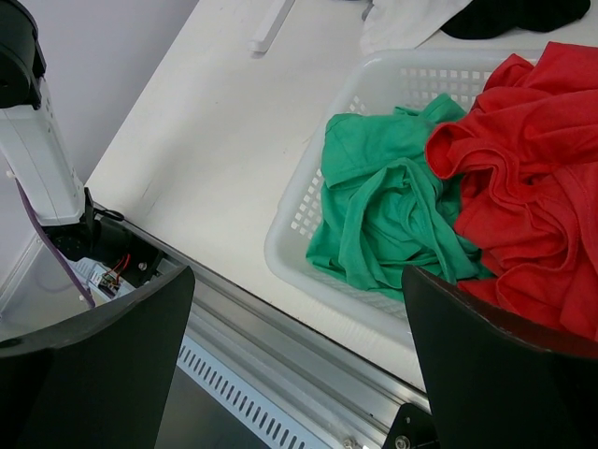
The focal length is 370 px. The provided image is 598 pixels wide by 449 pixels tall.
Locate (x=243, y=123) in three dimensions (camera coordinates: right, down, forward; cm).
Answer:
(-9.5, -17.6, 60.9)

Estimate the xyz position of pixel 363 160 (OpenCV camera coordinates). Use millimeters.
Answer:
(61, -66, 349)

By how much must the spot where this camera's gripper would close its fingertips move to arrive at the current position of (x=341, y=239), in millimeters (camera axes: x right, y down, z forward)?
(39, -8, 186)

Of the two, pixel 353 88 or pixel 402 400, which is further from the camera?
pixel 353 88

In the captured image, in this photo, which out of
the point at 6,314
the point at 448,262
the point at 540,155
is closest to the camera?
the point at 540,155

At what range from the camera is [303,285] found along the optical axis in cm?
32.4

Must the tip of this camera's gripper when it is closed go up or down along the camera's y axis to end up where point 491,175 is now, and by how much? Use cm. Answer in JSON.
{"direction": "up", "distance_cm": 5.9}

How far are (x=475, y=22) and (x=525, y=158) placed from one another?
0.280m

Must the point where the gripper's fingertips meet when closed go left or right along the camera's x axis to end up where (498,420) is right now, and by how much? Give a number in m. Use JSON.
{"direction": "right", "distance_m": 0.044}

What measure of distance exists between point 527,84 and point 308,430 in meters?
0.377

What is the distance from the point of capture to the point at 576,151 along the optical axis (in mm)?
250

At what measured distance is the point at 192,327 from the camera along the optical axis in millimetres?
497

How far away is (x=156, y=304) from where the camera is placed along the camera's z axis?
112 mm

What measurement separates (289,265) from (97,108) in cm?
71.5

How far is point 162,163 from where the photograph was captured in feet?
2.218

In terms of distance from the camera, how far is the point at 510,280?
10.87 inches

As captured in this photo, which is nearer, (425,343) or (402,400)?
(425,343)

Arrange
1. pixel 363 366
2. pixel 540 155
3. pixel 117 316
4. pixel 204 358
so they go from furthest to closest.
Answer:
1. pixel 204 358
2. pixel 363 366
3. pixel 540 155
4. pixel 117 316

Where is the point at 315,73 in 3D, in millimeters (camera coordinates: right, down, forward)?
(24, -246, 573)

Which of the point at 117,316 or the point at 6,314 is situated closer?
the point at 117,316

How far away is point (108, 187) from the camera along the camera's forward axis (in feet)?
2.397

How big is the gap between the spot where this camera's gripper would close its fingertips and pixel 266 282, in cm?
32.8

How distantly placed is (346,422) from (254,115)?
1.534ft

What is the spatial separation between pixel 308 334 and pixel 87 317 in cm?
34.7

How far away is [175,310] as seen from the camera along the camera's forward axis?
12.8 centimetres

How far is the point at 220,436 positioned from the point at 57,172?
369mm

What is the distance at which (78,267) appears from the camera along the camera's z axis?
673 millimetres
